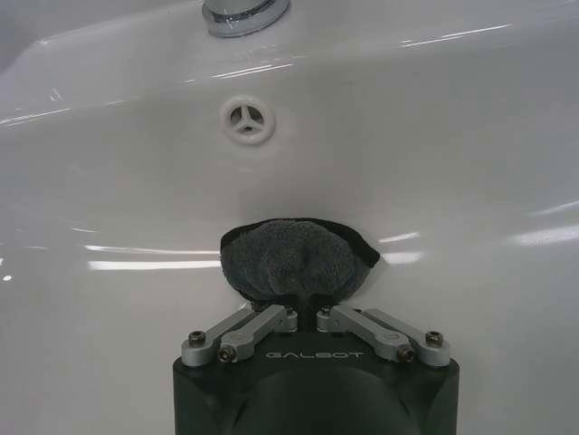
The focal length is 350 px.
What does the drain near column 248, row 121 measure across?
That'd be about 27 mm.
